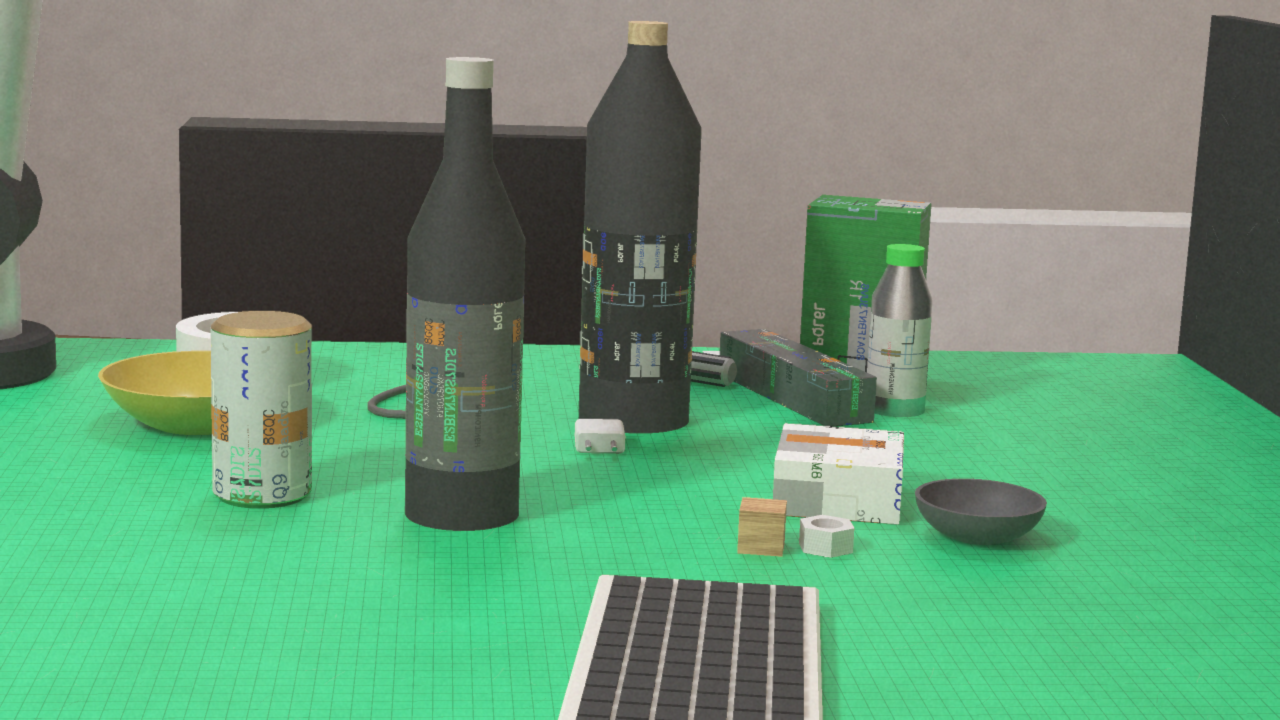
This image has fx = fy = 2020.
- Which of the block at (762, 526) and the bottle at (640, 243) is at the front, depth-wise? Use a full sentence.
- Comparing the block at (762, 526) with the bottle at (640, 243), the nearer to the camera is the block.
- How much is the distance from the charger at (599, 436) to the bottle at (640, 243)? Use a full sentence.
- The direct distance between the charger at (599, 436) and the bottle at (640, 243) works out to 0.5ft.
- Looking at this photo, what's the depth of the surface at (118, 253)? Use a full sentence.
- From the lens, the surface at (118, 253) is about 15.0ft away.
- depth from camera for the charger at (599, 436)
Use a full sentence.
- Relative to the camera, the charger at (599, 436) sits at a depth of 4.9ft.
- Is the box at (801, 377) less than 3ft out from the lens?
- nope
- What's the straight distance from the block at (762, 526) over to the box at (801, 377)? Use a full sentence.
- The block at (762, 526) and the box at (801, 377) sit about 1.2ft from each other.
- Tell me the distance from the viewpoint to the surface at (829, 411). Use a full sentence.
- The range from the camera to the surface at (829, 411) is 5.2ft.
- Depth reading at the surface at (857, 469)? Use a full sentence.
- The estimated depth of the surface at (857, 469) from the camera is 4.4ft.
